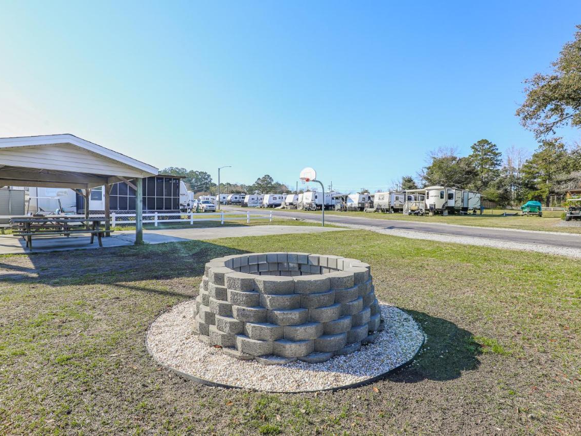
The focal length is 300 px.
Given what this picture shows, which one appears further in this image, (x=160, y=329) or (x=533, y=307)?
(x=533, y=307)

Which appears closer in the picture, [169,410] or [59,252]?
[169,410]

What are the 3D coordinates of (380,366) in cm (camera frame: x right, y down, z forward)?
(83, 136, 278)

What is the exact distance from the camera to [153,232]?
1394cm

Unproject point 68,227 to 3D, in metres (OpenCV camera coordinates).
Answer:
(-7.46, 0.33, 9.89)

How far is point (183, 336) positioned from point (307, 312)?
1.48 metres

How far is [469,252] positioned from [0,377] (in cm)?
1043

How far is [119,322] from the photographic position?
368cm

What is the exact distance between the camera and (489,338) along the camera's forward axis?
3.46m

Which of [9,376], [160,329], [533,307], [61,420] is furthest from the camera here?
[533,307]

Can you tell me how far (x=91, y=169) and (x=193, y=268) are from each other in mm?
5118

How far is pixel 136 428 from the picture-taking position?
1957 millimetres

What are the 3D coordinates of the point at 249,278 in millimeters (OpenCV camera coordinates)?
(-403, 594, 2942)

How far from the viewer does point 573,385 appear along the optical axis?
8.40 feet

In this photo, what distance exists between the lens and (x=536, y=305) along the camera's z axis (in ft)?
15.1

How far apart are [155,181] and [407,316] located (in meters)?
20.3

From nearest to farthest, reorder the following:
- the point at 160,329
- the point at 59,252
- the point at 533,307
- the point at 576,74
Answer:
1. the point at 160,329
2. the point at 533,307
3. the point at 59,252
4. the point at 576,74

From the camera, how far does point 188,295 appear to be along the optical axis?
4.85 metres

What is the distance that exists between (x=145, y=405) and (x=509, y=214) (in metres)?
40.9

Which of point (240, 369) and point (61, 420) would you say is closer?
point (61, 420)

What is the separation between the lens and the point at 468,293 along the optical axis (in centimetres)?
521

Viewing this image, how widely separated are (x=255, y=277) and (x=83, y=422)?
163 cm

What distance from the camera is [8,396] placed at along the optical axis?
2.20 meters
